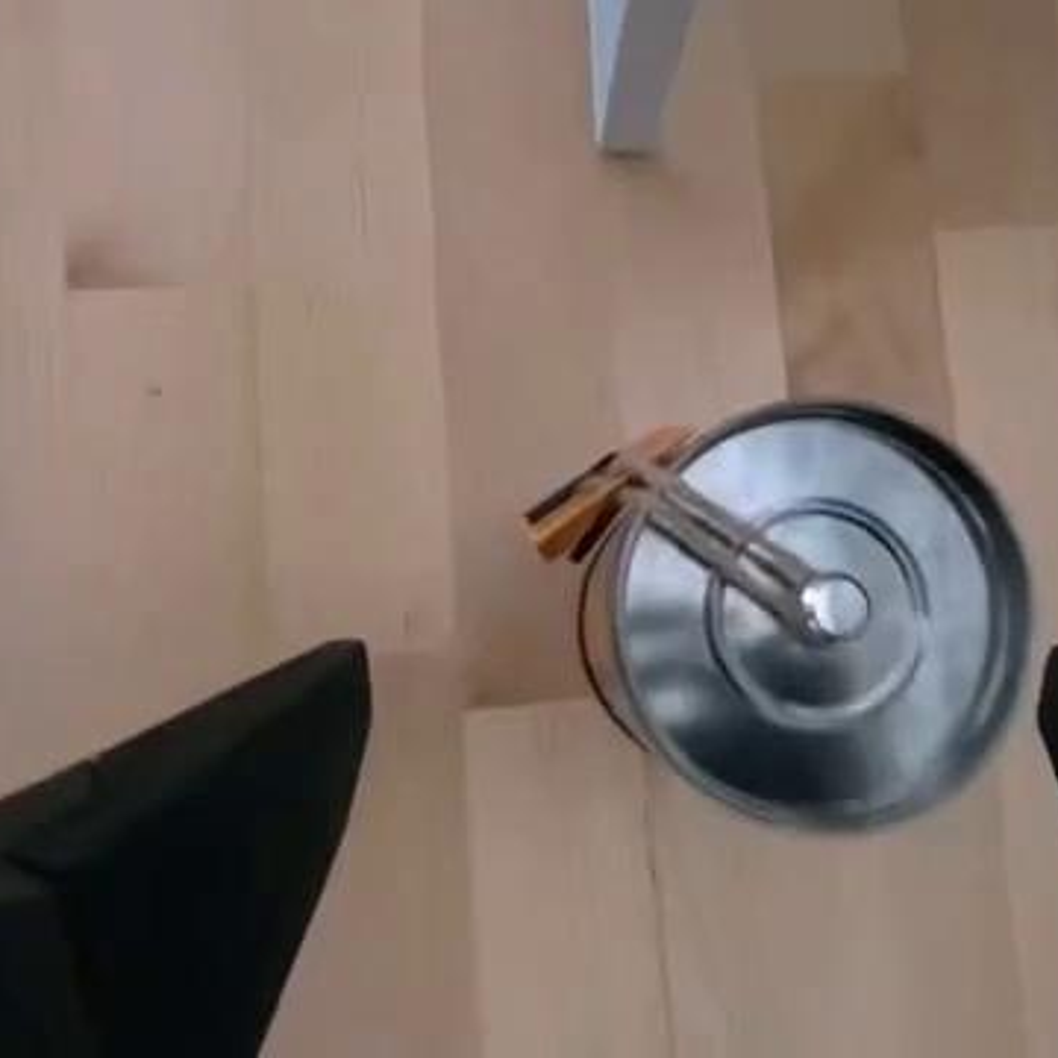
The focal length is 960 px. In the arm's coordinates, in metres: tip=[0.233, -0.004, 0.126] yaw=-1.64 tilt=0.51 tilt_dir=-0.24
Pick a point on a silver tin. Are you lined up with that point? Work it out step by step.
Silver tin: at (830, 736)
Going straight down, the gripper lands at: (665, 680)
Error right in the image ≈ 0.027 m
Error up in the image ≈ -0.009 m
Image right, in the arm's axes = (cos(yaw), sin(yaw)) = (cos(-1.64), sin(-1.64)) = (-0.069, -0.998)
Image up, in the arm's axes = (-sin(yaw), cos(yaw)) = (0.998, -0.069)
Move = error right * image right + error up * image up = 0.027 * (-0.069, -0.998) + (-0.009) * (0.998, -0.069) = (-0.011, -0.026) m
Target = tip + move = (0.233, -0.004) + (-0.011, -0.026) = (0.222, -0.030) m
Length of the move = sqrt((-0.011)^2 + (-0.026)^2) = 0.028 m
Lined up (within 0.02 m)? 0.028 >= 0.02, so no
